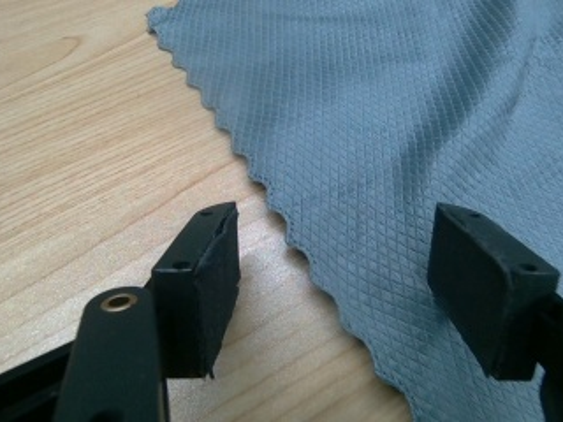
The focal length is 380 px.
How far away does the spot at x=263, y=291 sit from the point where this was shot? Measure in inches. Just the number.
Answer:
4.2
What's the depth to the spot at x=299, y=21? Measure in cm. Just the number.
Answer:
16.6
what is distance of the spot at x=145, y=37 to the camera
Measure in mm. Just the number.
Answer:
166
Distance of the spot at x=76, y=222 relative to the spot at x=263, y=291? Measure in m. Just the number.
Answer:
0.062
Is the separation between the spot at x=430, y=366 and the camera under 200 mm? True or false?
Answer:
True
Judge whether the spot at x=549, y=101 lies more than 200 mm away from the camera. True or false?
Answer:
False
